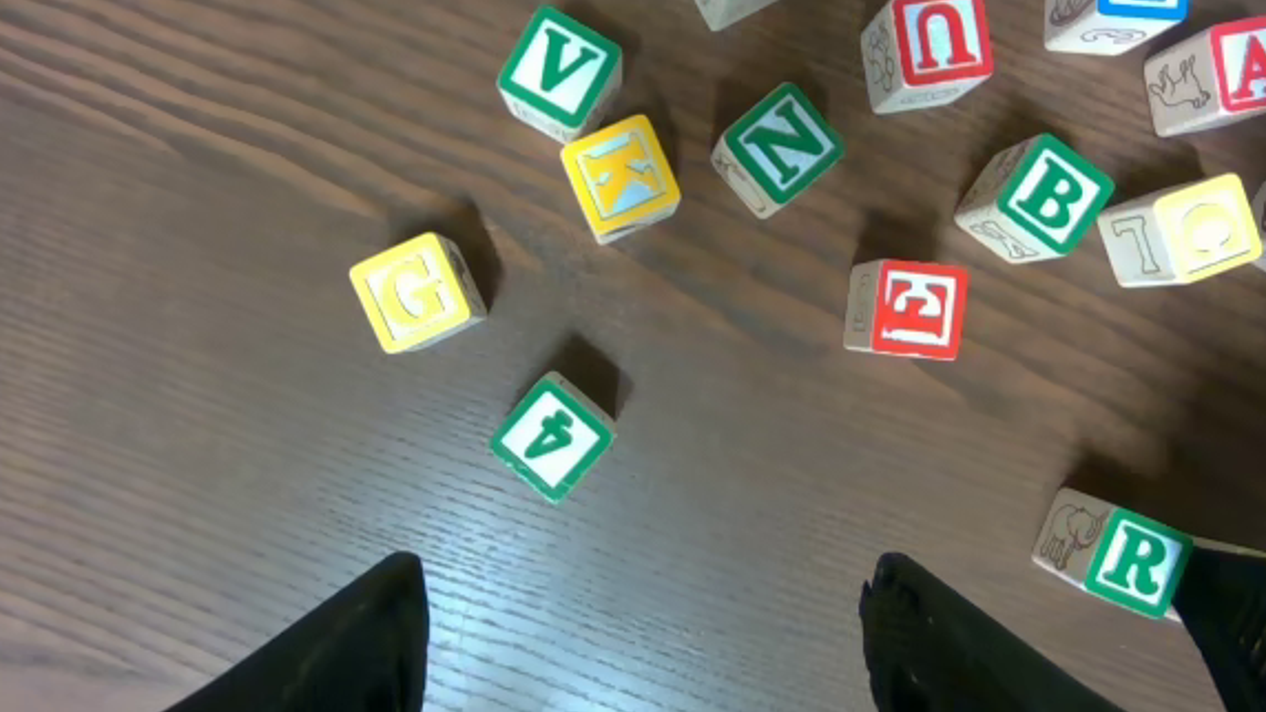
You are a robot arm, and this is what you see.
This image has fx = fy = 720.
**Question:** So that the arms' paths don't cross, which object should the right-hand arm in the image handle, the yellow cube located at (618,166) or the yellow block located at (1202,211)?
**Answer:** The yellow block

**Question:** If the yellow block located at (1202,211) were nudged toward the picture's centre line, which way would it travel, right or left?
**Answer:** Left

